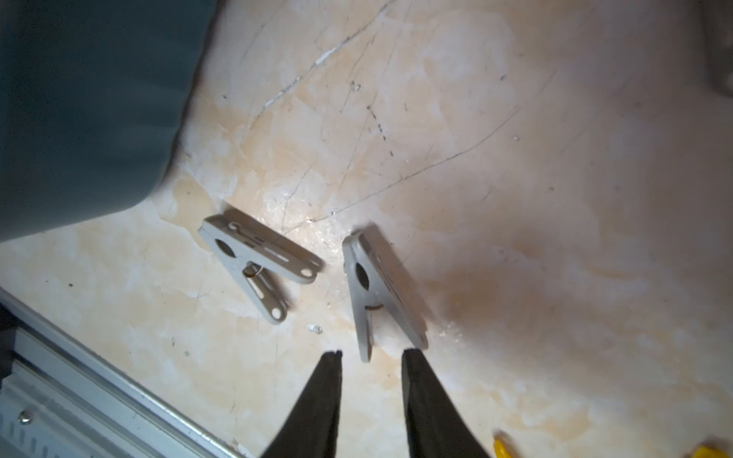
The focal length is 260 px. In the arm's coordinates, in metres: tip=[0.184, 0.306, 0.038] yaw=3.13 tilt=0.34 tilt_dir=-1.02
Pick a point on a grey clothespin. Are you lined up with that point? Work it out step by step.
Grey clothespin: at (372, 291)
Where the gripper would land: (390, 328)
Gap right in the image ≈ -0.006 m
Gap up in the image ≈ 0.023 m
Image right, in the arm's axes = (cos(yaw), sin(yaw)) = (cos(3.13), sin(3.13)) = (-1.000, 0.012)
Image up, in the arm's axes = (-sin(yaw), cos(yaw)) = (-0.012, -1.000)
Move = gap right × image right + gap up × image up = -0.006 × (-1.000, 0.012) + 0.023 × (-0.012, -1.000) = (0.006, -0.023) m
Target = tip + move = (0.184, 0.306) + (0.006, -0.023) = (0.190, 0.283) m
Length of the move = √(0.006² + (-0.023)²) = 0.024 m
Lined up (within 0.02 m)? 0.024 ≥ 0.02, so no
